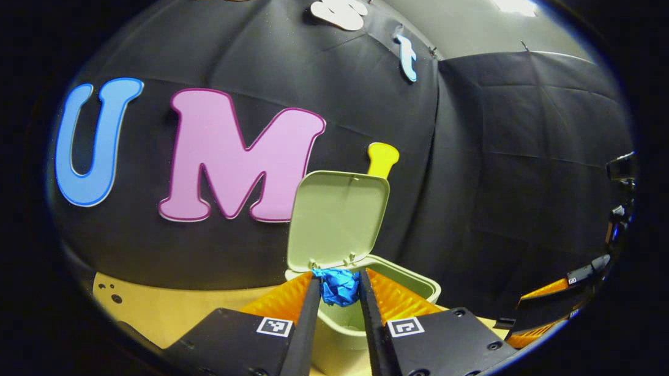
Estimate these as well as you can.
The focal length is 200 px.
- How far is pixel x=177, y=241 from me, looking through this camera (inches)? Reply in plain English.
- About 12.2 inches from the camera.
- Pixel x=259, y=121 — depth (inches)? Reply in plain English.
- Maybe 14.3 inches.
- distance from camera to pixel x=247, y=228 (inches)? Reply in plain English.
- Roughly 16.1 inches from the viewpoint.
